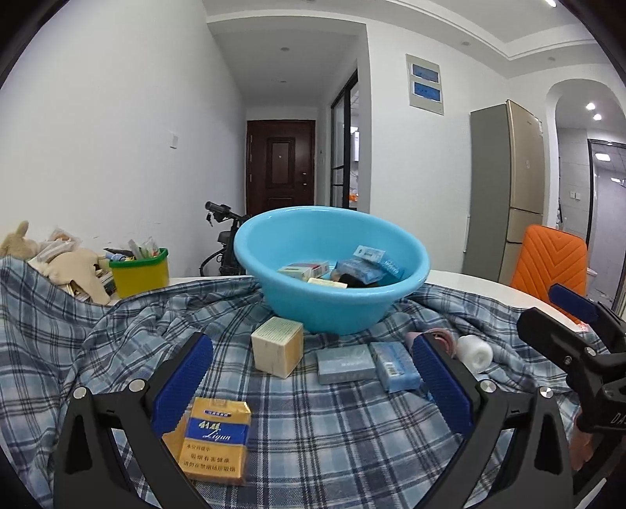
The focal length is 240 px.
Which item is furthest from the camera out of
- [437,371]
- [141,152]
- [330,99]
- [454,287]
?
[330,99]

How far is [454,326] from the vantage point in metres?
0.336

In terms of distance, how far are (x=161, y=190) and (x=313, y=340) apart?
3.965ft

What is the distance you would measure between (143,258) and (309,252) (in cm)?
36.1

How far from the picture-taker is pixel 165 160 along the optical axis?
1056 millimetres

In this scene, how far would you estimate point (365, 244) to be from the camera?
19.37 inches

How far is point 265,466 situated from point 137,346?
0.689ft

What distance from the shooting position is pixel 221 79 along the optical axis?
1.773 m

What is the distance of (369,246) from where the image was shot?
19.15 inches

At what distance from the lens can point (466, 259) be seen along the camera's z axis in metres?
1.830

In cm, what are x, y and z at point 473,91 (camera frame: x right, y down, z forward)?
(146.4, -157.4, 137.5)

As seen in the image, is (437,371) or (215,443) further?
(215,443)

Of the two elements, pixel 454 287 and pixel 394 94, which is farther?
pixel 394 94

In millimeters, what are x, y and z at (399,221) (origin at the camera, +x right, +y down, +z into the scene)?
(647, -322, 1702)

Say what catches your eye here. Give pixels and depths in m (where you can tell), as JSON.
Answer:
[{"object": "checked cloth", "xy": [98, 344]}, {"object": "cream cube box", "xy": [277, 347], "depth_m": 0.250}, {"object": "tall fridge", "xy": [505, 188], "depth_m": 1.279}, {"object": "bicycle", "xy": [223, 235]}, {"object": "dark brown door", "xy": [279, 164], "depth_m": 3.953}, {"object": "orange chair", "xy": [548, 266]}]

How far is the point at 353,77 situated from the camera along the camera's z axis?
189.8cm

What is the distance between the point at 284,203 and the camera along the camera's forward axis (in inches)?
165.06

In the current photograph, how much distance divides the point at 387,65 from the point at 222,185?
2.014 m
